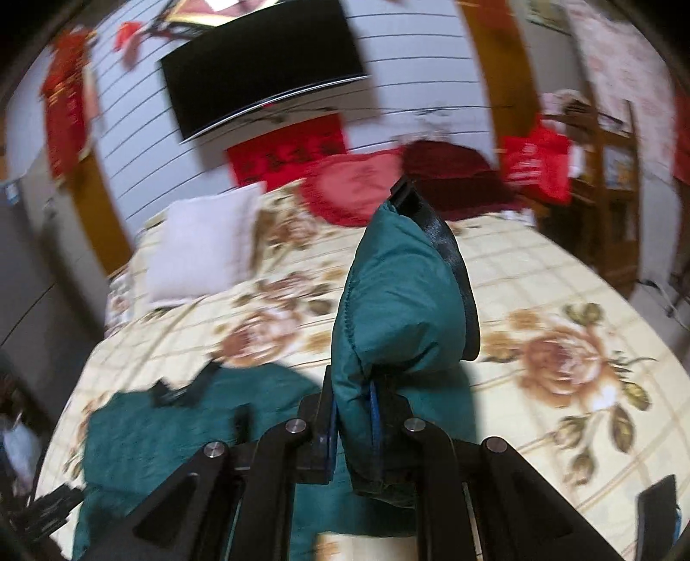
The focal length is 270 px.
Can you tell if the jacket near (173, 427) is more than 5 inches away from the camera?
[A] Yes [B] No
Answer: A
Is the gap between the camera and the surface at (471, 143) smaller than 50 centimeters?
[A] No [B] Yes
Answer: A
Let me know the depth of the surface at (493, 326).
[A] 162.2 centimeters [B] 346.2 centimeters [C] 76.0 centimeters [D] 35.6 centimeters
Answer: D
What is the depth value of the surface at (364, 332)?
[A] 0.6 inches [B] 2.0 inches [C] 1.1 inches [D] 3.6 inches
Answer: D
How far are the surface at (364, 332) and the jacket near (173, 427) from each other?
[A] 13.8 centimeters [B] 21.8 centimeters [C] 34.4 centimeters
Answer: C
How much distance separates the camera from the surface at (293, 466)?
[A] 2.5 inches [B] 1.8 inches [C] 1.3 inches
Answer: A
